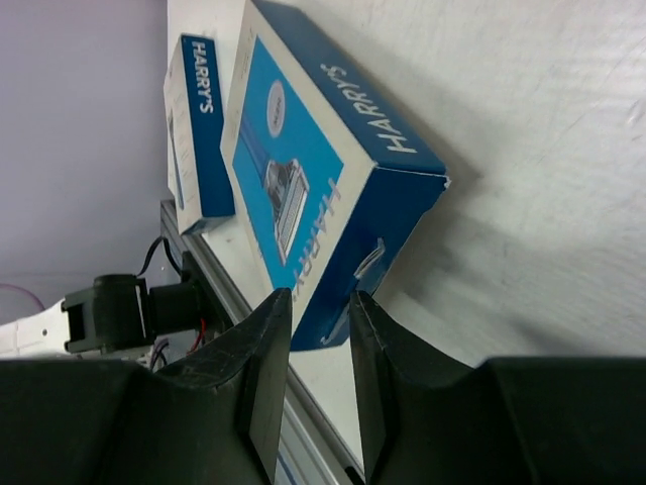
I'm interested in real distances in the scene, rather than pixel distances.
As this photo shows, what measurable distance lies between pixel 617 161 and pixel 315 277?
10.9 cm

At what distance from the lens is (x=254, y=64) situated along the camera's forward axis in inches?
9.06

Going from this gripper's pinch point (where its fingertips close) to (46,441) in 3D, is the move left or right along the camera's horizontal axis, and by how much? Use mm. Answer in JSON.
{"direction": "left", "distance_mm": 18}

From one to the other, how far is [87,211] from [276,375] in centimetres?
68.1

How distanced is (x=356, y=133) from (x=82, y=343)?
1.390ft

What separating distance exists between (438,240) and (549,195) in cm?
5.2

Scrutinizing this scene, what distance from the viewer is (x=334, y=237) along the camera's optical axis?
0.496ft

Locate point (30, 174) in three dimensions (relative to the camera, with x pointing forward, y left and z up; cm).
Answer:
(60.4, 44.6, 10.3)

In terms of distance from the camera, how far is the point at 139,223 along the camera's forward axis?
2.366 feet

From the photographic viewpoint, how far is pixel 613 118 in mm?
113

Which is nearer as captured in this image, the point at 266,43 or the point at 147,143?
the point at 266,43

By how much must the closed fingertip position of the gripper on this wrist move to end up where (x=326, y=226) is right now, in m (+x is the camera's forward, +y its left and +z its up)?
(0.008, -0.005, 0.024)

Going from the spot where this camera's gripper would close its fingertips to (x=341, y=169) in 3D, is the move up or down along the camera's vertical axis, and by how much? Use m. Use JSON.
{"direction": "up", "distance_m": 0.045}

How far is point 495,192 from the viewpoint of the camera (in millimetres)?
148

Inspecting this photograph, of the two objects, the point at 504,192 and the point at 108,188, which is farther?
the point at 108,188

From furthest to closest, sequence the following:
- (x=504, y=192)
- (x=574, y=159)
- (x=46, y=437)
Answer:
(x=504, y=192), (x=574, y=159), (x=46, y=437)

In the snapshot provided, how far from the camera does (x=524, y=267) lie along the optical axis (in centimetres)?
14.0

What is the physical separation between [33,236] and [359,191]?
0.697 meters

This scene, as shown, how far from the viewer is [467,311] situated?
6.43 inches

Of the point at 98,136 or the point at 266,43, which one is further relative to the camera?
the point at 98,136

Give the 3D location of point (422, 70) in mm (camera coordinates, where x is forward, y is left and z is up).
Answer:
(174, -45, 75)

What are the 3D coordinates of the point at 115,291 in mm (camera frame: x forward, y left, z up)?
(440, 229, -56)

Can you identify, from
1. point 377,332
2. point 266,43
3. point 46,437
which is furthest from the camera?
point 266,43

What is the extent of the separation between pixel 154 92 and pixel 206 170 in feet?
1.162

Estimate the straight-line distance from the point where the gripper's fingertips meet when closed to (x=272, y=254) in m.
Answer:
0.069

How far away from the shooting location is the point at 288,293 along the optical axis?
0.479 feet

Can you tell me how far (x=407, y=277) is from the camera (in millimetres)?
193
